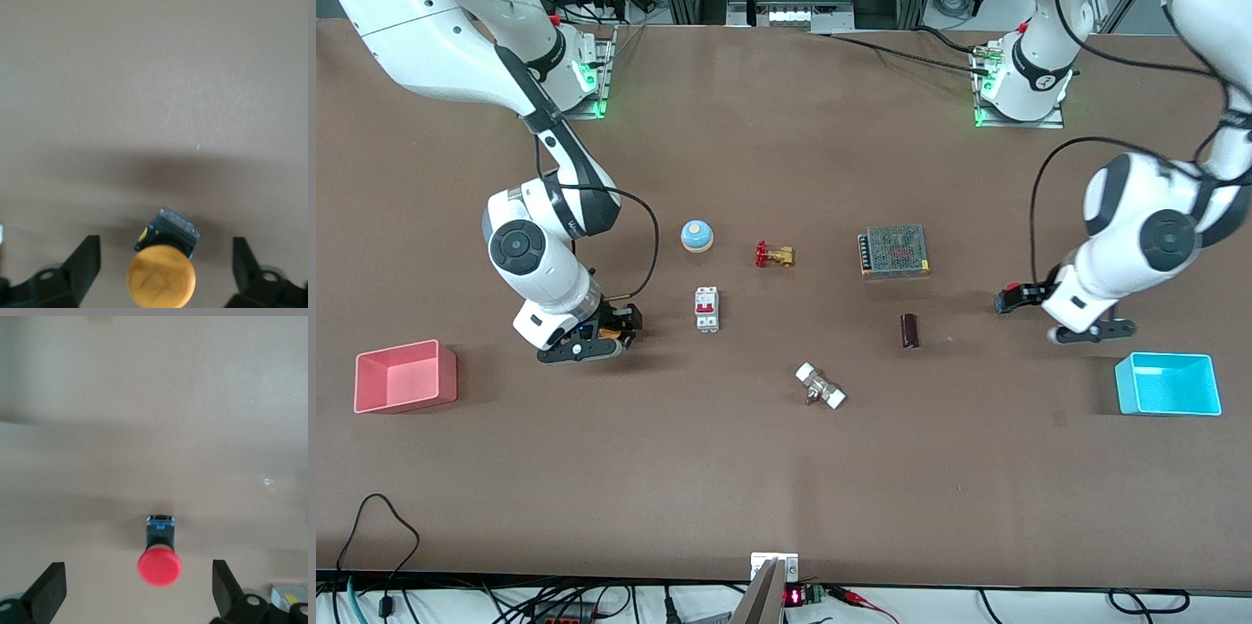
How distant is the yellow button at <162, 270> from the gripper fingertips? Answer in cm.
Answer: 3.3 centimeters
